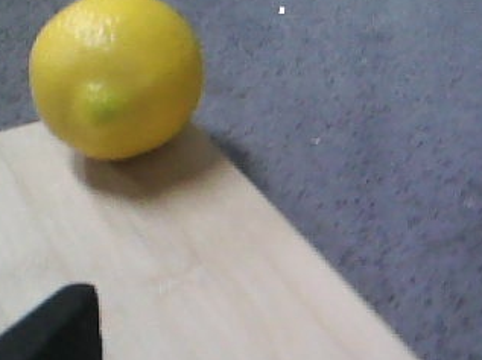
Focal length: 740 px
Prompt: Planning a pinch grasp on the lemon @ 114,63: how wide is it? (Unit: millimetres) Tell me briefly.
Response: The lemon @ 114,63 is approximately 65mm in width.

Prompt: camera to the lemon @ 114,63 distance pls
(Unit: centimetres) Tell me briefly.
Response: From where the picture was taken, the lemon @ 114,63 is about 26.8cm away.

